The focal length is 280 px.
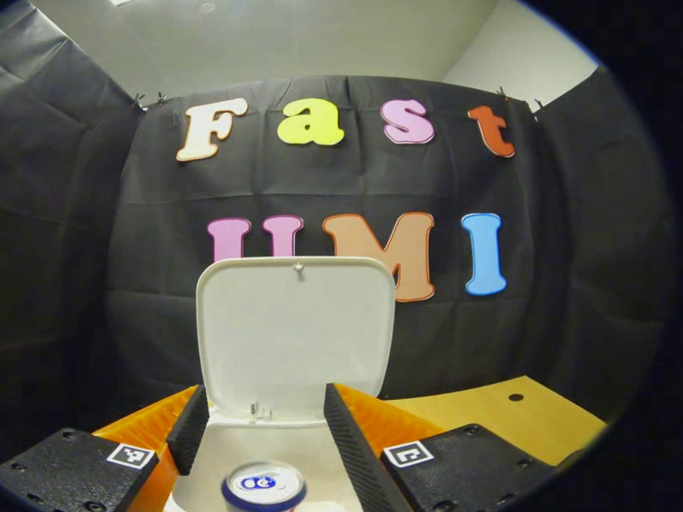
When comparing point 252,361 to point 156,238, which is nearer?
point 252,361

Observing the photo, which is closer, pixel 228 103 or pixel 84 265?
pixel 84 265

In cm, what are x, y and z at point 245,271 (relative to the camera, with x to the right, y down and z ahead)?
(-8.5, 1.6, 23.1)

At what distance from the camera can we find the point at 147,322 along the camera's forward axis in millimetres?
739

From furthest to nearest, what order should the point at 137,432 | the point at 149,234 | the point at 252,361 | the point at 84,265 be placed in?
the point at 149,234 → the point at 84,265 → the point at 252,361 → the point at 137,432

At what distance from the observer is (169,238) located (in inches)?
29.97

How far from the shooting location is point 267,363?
0.776ft

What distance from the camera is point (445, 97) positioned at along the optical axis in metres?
0.857

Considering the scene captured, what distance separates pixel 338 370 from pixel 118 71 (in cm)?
245.1

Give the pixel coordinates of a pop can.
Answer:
(264, 487)

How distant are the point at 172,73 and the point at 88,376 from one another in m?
2.294

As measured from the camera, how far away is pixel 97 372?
59.0 centimetres

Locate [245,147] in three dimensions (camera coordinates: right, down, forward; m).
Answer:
(-0.302, -0.420, 0.801)

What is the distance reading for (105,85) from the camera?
1.550ft

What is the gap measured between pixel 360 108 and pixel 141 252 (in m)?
0.974

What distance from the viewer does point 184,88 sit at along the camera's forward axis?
149.6 cm

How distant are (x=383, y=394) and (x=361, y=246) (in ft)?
1.772

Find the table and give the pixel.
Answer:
(491,415)

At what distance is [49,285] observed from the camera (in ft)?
1.320
